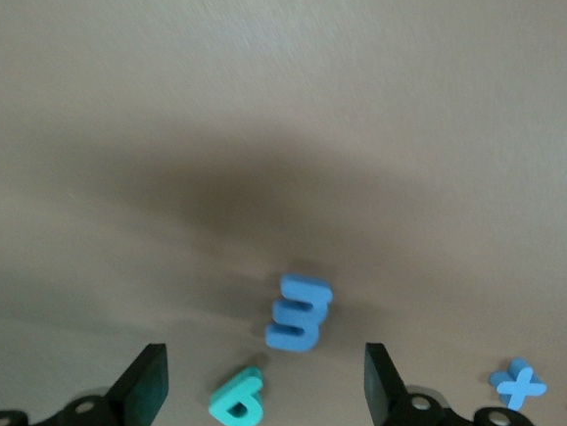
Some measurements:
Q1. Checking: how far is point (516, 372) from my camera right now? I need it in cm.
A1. 20.2

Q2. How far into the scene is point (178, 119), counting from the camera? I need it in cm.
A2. 15.2

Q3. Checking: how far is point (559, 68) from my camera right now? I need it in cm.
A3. 15.9

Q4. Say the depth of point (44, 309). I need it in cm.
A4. 17.3

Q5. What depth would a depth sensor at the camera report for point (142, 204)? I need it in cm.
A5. 16.1

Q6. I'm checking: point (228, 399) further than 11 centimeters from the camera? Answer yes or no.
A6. Yes.

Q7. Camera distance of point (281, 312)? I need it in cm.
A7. 17.8

